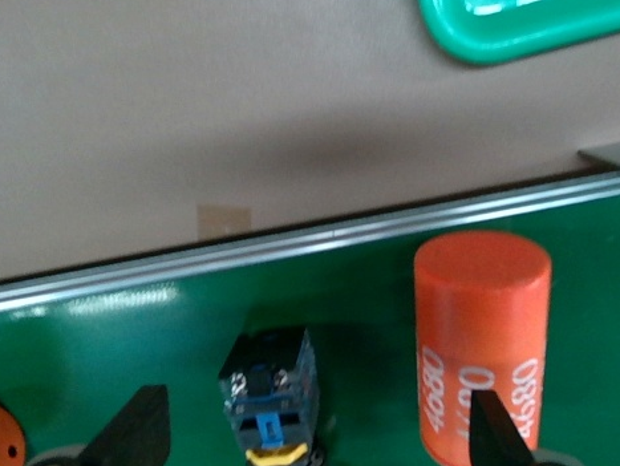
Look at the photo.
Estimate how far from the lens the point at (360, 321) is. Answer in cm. 21.4 centimeters
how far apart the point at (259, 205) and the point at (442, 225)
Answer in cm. 11.2 centimeters
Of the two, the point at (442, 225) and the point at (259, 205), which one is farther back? The point at (259, 205)
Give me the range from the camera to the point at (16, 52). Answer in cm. 26.7 centimeters
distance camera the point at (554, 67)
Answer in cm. 23.7 centimeters
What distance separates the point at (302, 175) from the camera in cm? 27.0 centimeters
